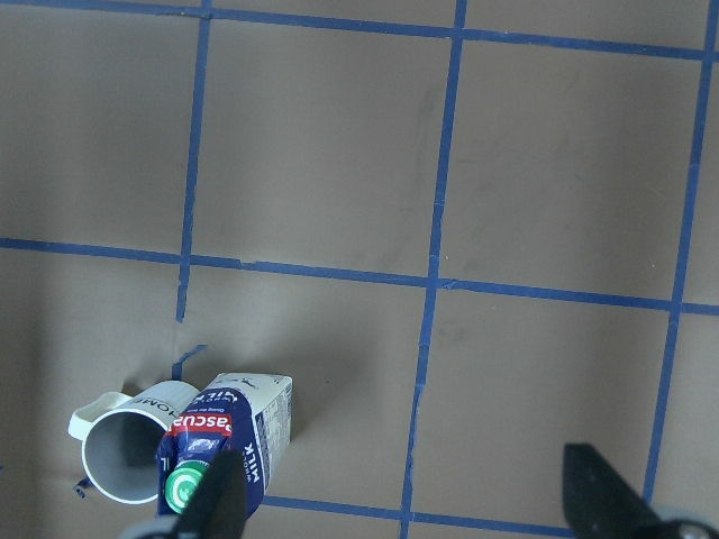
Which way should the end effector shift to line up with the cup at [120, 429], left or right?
Left
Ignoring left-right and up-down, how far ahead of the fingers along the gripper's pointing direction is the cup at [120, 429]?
0.314 meters
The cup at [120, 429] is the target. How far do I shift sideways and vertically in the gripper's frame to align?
Left: 0.238 meters, down: 0.127 meters
